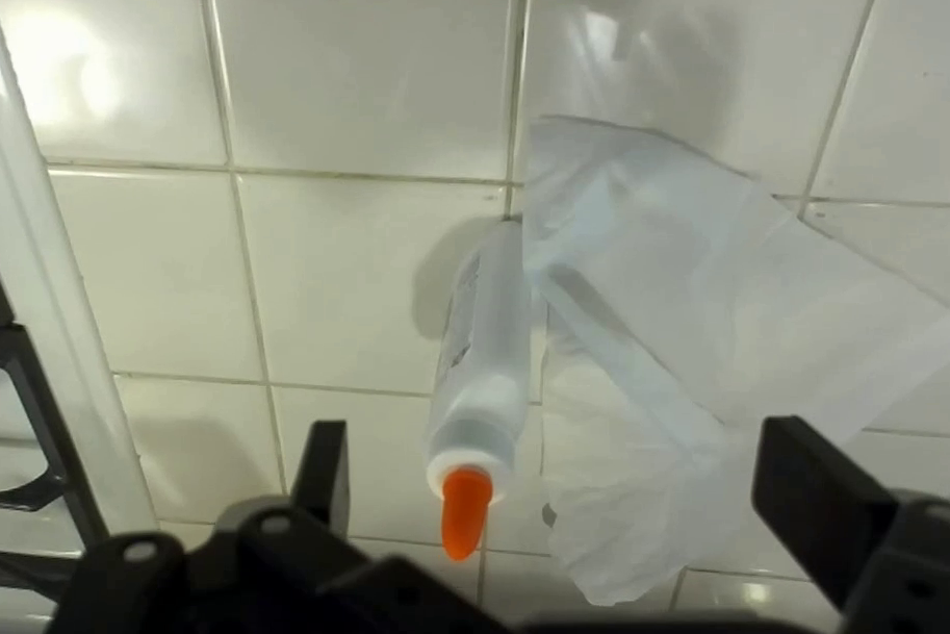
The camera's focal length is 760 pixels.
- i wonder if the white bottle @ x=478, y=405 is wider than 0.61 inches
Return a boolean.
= true
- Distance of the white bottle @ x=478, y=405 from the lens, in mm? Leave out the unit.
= 228
